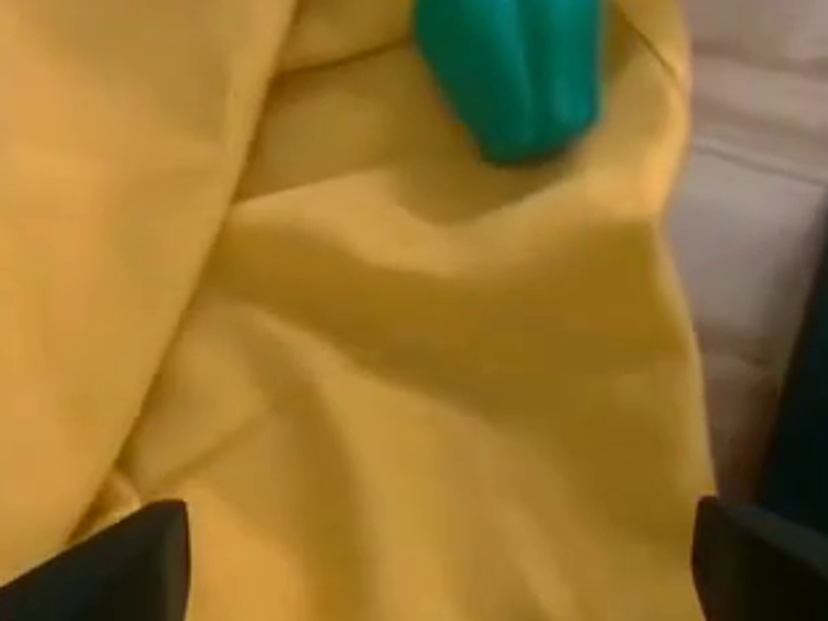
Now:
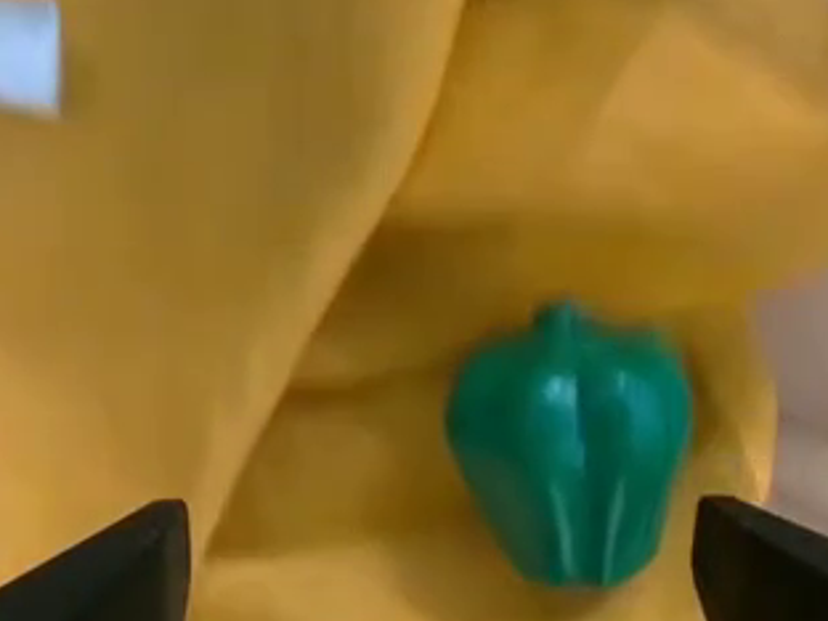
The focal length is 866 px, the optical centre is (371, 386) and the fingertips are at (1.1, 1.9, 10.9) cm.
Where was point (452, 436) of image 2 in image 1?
[419, 46]
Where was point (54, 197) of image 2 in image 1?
out of view
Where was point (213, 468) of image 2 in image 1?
[235, 98]
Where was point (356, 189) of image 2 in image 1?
out of view
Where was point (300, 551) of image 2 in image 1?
[313, 182]
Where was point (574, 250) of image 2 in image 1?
out of view
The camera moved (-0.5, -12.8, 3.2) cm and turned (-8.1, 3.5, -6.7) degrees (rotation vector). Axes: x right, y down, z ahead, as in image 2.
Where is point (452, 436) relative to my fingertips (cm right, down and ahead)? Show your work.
Same point in image 1: (419, 46)
Lens distortion: small
With the camera's turn undone = (419, 46) rotated by (8.1, -3.5, 6.7) degrees = (417, -98)
Disparity in y = -98 - 436 = -534 px
Pixels from centre = -98 - 386 = -484 px
Depth = (focal length · move down - pixels from centre · move ahead) / disparity = (866 · (-12.8) - (-484) · 3.2) / (-534) = (-11084.8 - (-1548.8)) / (-534) = -9536 / (-534) = 17.9 cm
Right of the camera = (x - centre x) · depth / focal length = (452 - 371) · 17.9 / 866 = 1.7 cm
Down from the camera = (y - centre y) · depth / focal length = (436 - 386) · 17.9 / 866 = 1.0 cm
Offset = (right, down, depth) - fingertips = (1.7, 1.0, 17.9) - (1.1, 1.9, 10.9) = (0.6, -0.9, 7.0) cm
Between the fingers? no
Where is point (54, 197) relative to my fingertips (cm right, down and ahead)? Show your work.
Same point in image 1: out of view, so can't triangulate
Depth ≈ 18.4 cm
Right of the camera = (x - centre x) · depth / focal length = (54 - 371) · 18.4 / 866 = -6.7 cm
Down from the camera = (y - centre y) · depth / focal length = (197 - 386) · 18.4 / 866 = -4.0 cm
Offset = (right, down, depth) - fingertips = (-6.7, -4.0, 18.4) - (1.1, 1.9, 10.9) = (-7.8, -5.9, 7.5) cm
Between the fingers? no
